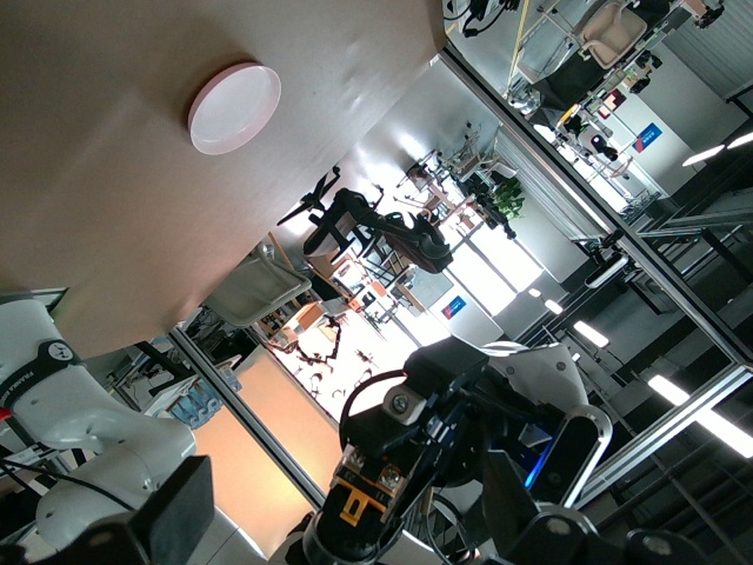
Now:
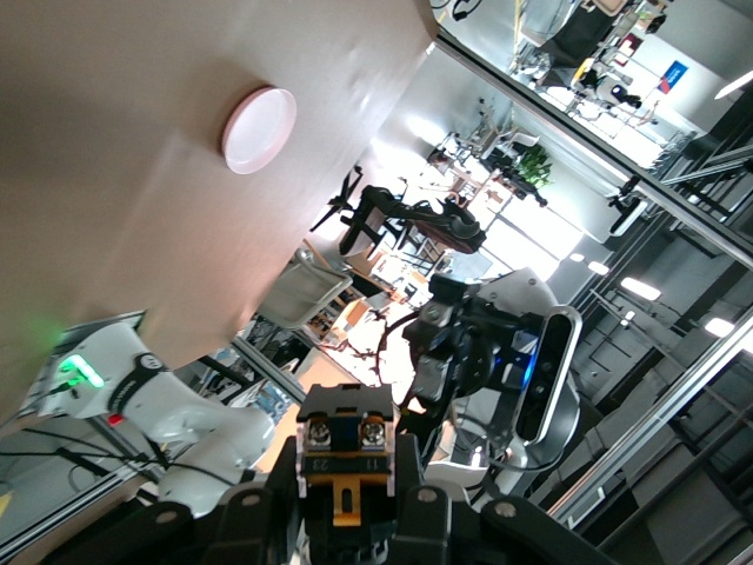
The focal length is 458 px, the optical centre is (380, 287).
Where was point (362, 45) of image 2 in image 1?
[365, 40]
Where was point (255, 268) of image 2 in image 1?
[208, 258]
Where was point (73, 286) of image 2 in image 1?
out of view
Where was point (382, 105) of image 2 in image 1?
[375, 109]
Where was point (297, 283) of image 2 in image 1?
[252, 278]
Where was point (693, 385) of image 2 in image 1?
[641, 451]
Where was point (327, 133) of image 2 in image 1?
[311, 127]
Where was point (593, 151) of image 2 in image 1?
[581, 197]
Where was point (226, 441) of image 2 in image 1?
[136, 457]
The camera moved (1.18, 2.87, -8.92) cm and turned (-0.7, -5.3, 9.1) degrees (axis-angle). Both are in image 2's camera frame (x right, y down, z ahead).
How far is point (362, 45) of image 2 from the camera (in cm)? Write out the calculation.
Same point in image 1: (365, 40)
Lens distortion: small
Corrected for the turn = (365, 40) rotated by (0.7, 5.3, -9.1) degrees = (368, 36)
Parallax in y = 36 − 45 = -9 px, too small to triangulate
Depth ≈ 100.7 cm
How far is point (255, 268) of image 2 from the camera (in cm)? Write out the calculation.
Same point in image 1: (208, 258)
Lens distortion: small
Corrected for the turn = (208, 258) rotated by (0.7, 5.3, -9.1) degrees = (252, 277)
Parallax in y = 277 − 268 = 9 px, too small to triangulate
Depth ≈ 135.2 cm
